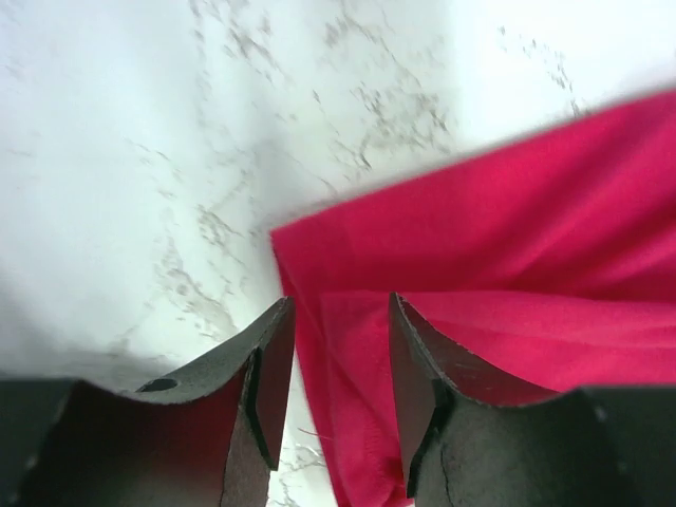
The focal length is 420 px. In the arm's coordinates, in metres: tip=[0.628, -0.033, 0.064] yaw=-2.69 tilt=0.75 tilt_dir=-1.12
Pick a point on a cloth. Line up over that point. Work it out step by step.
Cloth: at (531, 248)
Spot straight below the gripper: (340, 285)
Gap right in the picture ≈ 0.084 m
Gap up in the picture ≈ 0.016 m
Picture right, in the arm's axes = (cos(yaw), sin(yaw)) = (cos(-2.69), sin(-2.69)) = (-0.900, -0.436)
Picture up, in the arm's axes = (-sin(yaw), cos(yaw)) = (0.436, -0.900)
Move = gap right · picture right + gap up · picture up = 0.084 · (-0.900, -0.436) + 0.016 · (0.436, -0.900) = (-0.069, -0.051) m
Target = tip + move = (0.628, -0.033) + (-0.069, -0.051) = (0.559, -0.084) m
Length of the move = √((-0.069)² + (-0.051)²) = 0.086 m
Lined up to begin with (within 0.02 m)? 0.086 ≥ 0.02, so no
